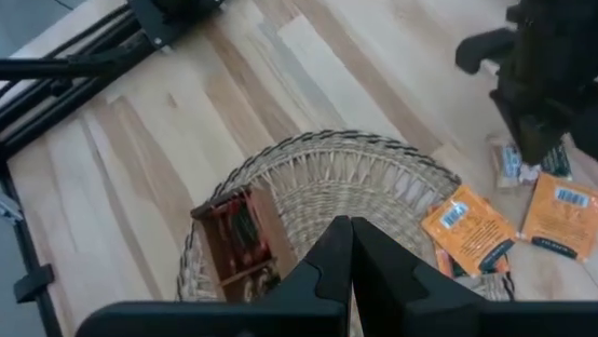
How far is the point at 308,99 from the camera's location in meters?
0.454

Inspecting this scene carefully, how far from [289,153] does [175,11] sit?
0.911 feet

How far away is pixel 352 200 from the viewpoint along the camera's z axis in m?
0.403

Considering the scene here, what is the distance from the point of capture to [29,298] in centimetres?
48.5

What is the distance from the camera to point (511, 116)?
290 millimetres

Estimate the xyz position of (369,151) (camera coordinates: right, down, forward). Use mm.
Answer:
(84, -20, 412)

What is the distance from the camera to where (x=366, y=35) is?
456 millimetres

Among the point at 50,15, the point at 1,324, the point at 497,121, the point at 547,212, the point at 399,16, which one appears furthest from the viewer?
the point at 50,15

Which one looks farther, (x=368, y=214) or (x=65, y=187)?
(x=65, y=187)

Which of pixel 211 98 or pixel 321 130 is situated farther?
pixel 211 98

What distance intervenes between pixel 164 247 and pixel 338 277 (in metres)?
0.432

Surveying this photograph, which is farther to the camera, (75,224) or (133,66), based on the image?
(133,66)

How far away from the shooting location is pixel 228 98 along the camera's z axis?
485 mm

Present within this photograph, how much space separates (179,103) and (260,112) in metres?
0.126

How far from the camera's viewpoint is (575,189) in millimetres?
342

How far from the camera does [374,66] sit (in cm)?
44.2

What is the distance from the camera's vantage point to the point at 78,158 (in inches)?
20.70

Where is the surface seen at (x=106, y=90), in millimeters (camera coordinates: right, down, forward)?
(-294, -120, 545)

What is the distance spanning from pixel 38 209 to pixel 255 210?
14.62 inches

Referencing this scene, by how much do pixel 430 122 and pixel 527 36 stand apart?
17.4 centimetres

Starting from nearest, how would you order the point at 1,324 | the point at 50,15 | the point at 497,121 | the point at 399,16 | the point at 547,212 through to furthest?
the point at 547,212 → the point at 497,121 → the point at 399,16 → the point at 1,324 → the point at 50,15

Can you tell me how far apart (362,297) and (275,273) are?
10.20 inches

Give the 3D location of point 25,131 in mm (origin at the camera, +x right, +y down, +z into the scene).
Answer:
(-416, -57, 548)
